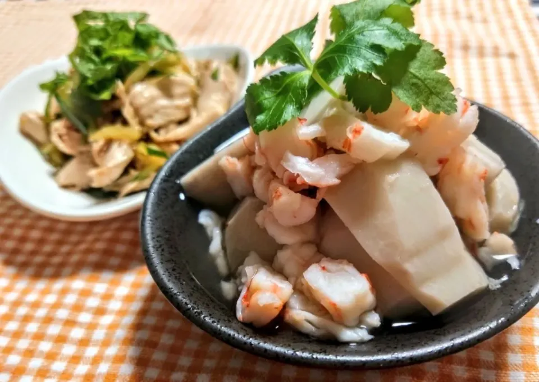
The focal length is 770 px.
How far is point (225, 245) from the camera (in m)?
0.243
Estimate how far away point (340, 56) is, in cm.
21.6
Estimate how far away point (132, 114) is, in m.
0.331
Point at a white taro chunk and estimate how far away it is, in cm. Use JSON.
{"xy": [404, 234], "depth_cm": 20.8}
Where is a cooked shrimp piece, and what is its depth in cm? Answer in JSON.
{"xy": [465, 192], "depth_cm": 22.0}
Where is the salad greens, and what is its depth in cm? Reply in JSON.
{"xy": [105, 62], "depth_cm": 33.2}
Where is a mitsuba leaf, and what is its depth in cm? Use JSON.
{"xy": [362, 47], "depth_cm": 21.4}
